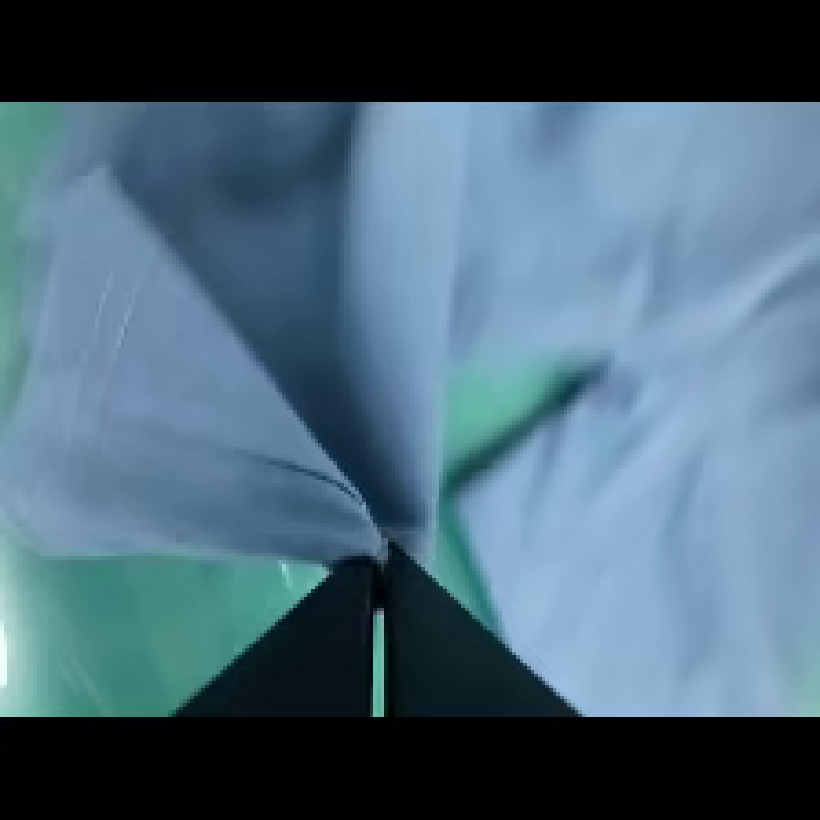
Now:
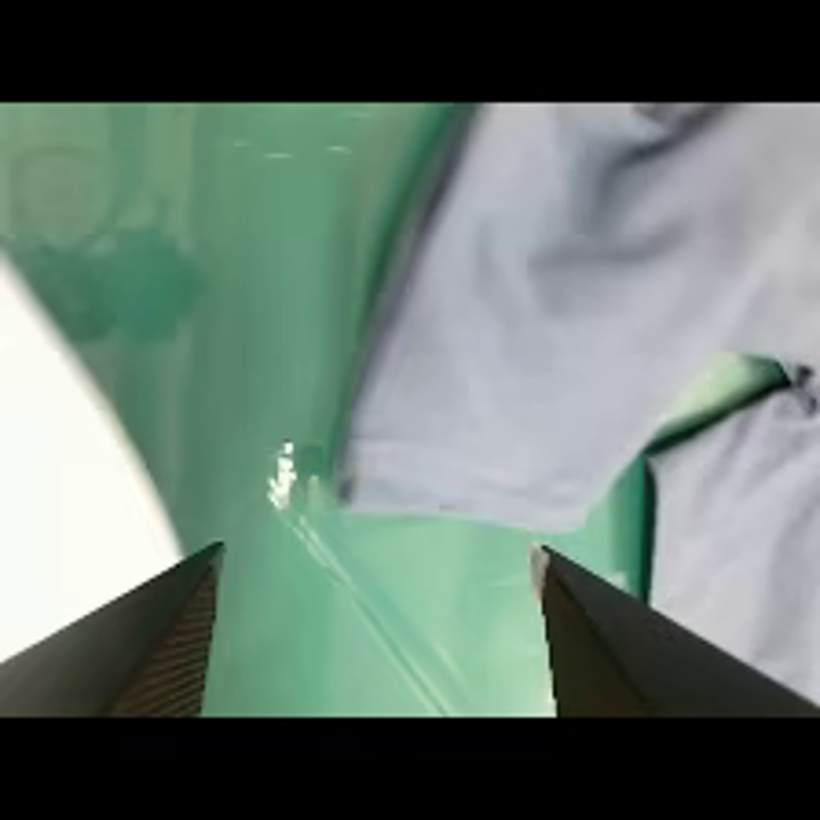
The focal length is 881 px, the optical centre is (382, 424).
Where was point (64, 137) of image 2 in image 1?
out of view
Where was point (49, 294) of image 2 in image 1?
out of view
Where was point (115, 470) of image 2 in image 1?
out of view
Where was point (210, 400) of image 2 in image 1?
out of view
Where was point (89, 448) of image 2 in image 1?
out of view
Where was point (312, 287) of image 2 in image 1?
out of view
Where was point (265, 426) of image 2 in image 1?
out of view
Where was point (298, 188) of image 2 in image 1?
out of view
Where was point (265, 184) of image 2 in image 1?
out of view
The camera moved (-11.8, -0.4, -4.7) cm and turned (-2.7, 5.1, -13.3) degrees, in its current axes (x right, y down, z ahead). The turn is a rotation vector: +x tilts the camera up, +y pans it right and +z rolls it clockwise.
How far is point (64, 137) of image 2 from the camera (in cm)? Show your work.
Match in image 1: out of view, so can't triangulate
Depth ≈ 23.7 cm
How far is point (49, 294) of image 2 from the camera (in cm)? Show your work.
Match in image 1: out of view, so can't triangulate
Depth ≈ 24.9 cm
